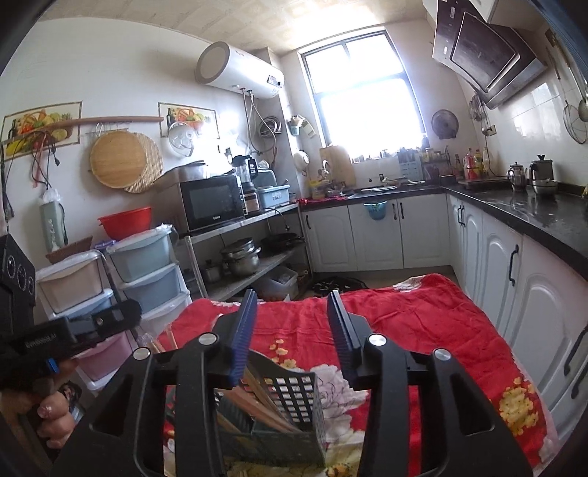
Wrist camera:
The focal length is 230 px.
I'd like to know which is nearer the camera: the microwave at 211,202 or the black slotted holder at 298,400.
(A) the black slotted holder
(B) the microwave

(A)

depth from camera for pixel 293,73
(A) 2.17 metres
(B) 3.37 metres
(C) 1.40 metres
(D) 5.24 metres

(A)

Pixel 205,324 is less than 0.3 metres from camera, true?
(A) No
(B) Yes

(A)

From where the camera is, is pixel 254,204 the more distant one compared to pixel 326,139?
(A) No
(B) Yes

(A)

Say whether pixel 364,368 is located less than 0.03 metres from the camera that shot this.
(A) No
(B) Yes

(A)

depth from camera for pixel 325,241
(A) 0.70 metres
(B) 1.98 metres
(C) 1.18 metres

(B)

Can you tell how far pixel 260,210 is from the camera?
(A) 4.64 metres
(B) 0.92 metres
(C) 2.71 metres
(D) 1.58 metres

(D)

